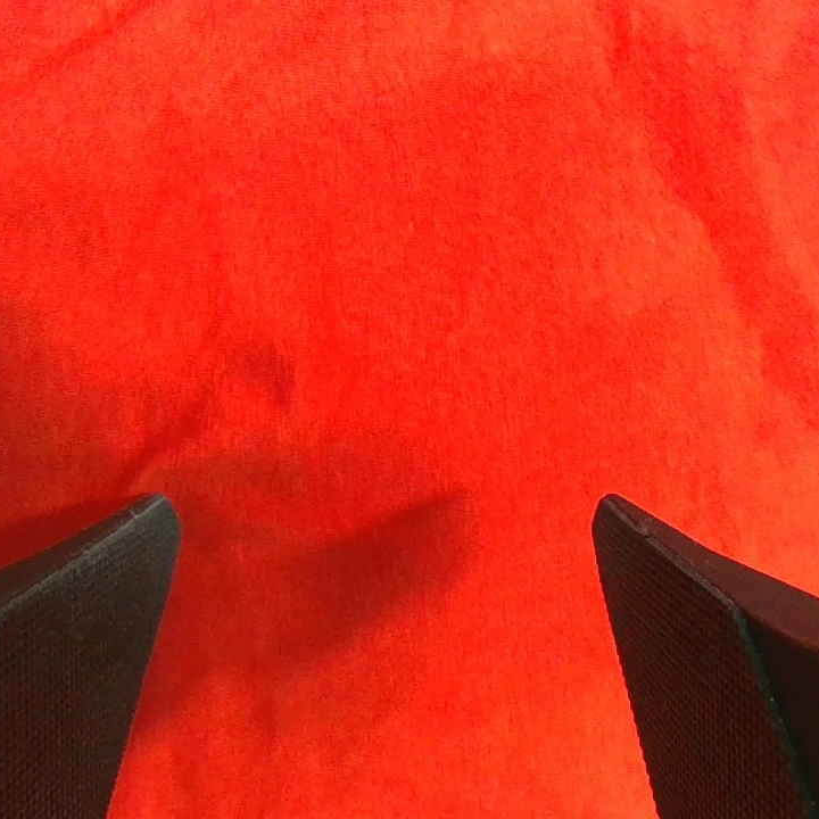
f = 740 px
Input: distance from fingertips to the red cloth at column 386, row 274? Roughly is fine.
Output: 0.06 metres
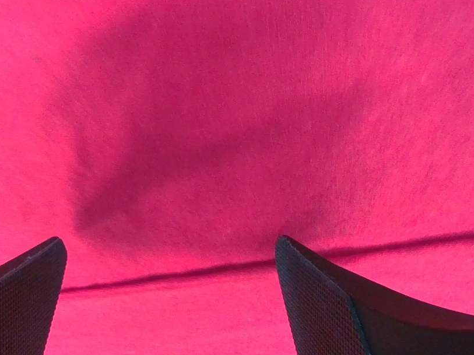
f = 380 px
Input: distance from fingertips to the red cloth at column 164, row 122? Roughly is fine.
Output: 0.05 metres
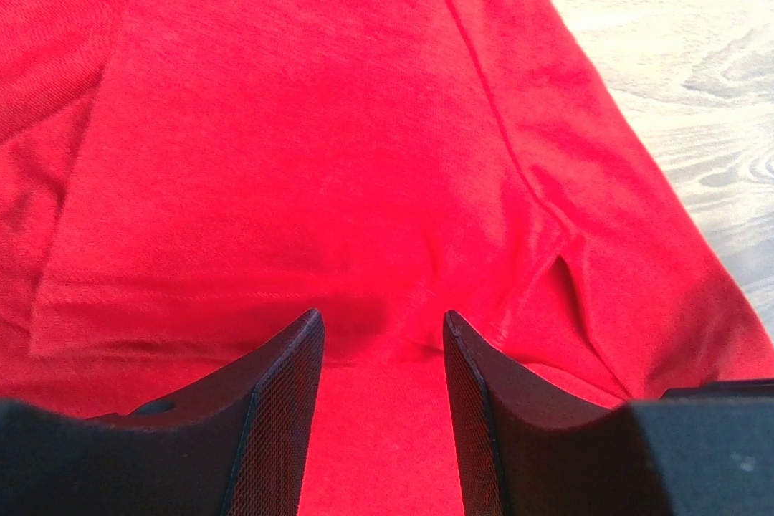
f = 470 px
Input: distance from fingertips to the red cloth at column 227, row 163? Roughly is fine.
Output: 0.08 metres
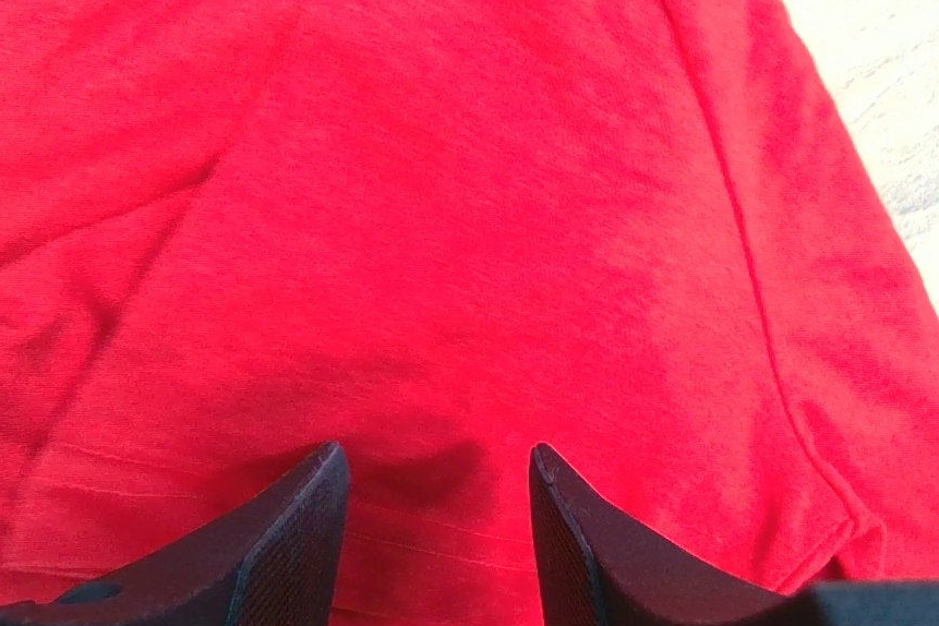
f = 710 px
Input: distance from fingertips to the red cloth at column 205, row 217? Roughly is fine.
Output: 0.07 metres
